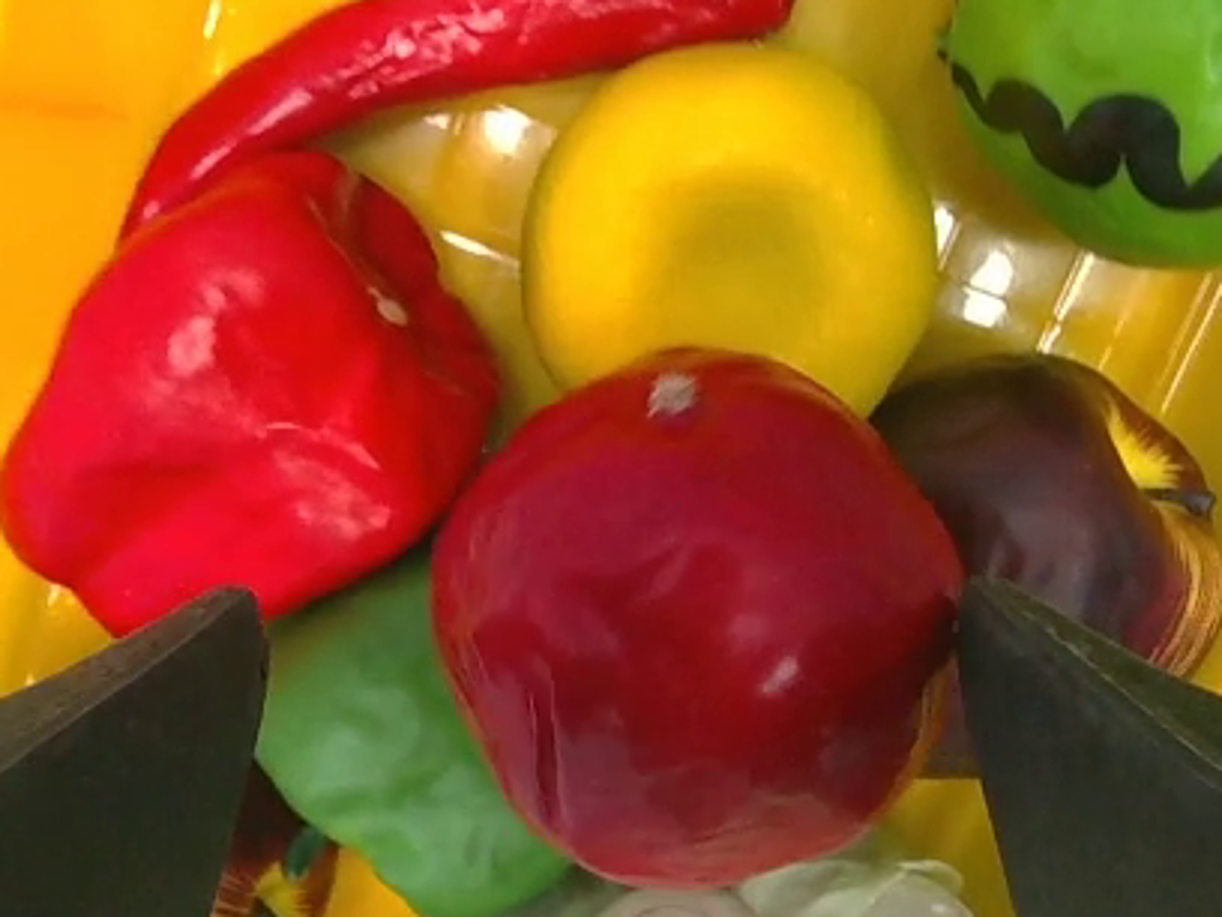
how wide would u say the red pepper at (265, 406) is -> 8.7 centimetres.
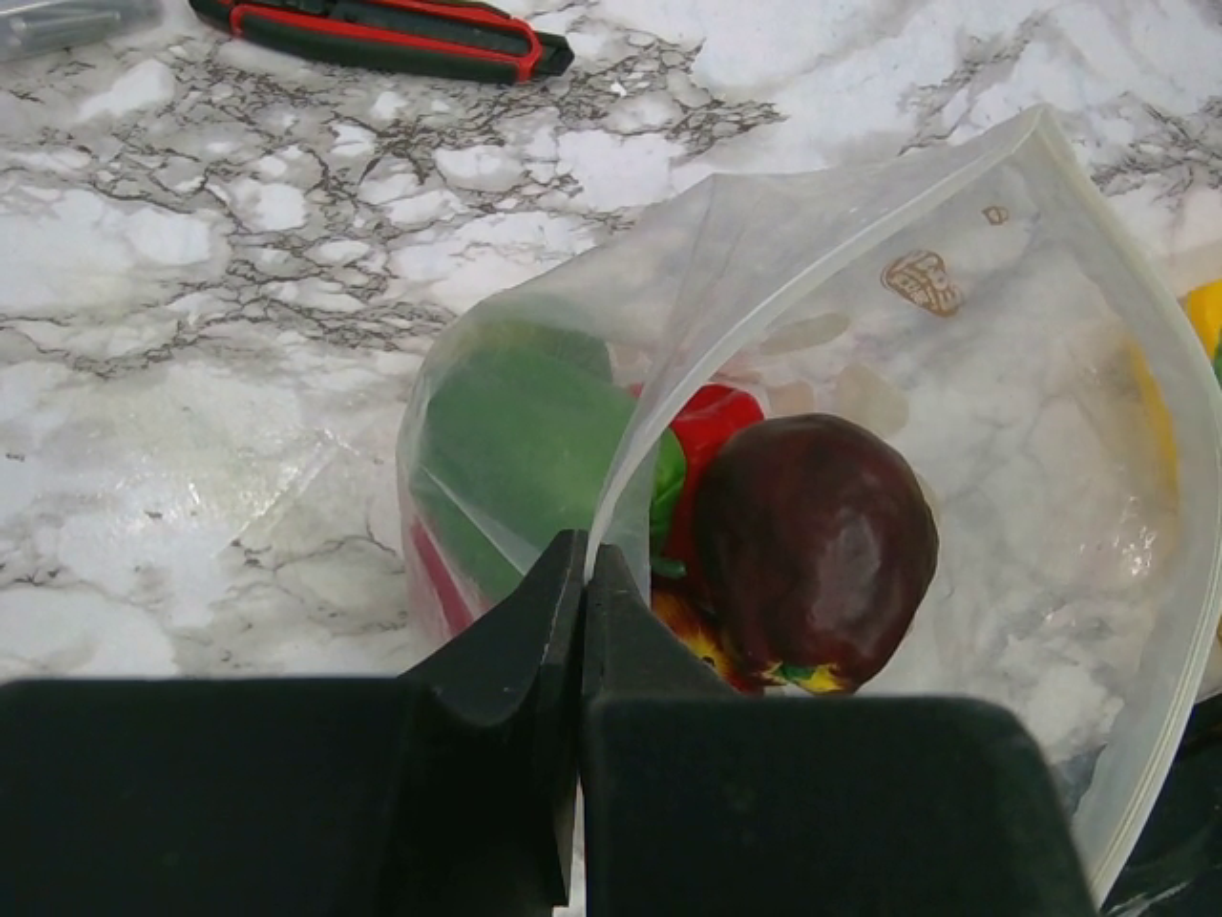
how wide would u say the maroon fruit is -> 7.2 centimetres.
